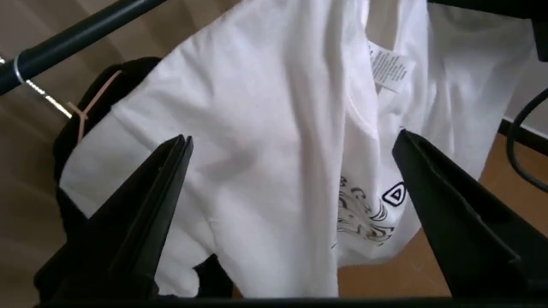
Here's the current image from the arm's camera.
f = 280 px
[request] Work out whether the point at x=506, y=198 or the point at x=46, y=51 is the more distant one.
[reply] the point at x=506, y=198
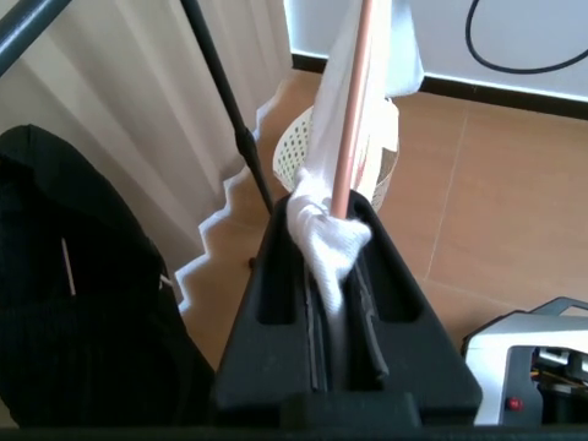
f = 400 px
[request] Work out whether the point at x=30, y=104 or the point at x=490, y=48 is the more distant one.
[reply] the point at x=490, y=48
